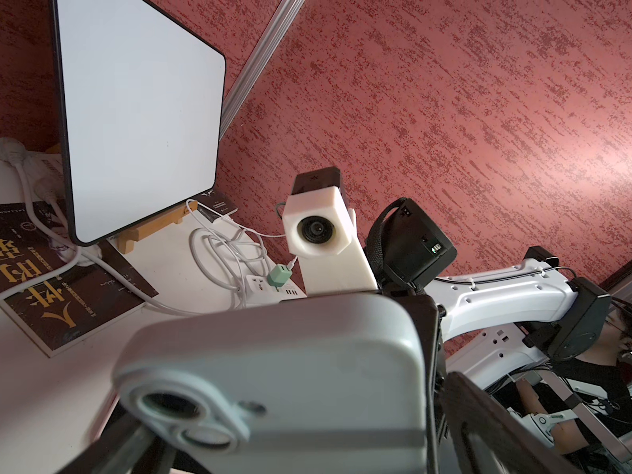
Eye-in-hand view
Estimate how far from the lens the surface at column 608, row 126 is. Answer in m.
0.577 meters
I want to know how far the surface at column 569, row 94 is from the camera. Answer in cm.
58.4 centimeters
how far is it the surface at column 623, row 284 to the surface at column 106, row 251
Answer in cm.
103.8 centimeters
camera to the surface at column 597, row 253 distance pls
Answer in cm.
62.6 centimeters
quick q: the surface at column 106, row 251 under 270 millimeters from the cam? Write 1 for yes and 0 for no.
0
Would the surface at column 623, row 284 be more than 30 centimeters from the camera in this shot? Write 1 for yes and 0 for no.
1
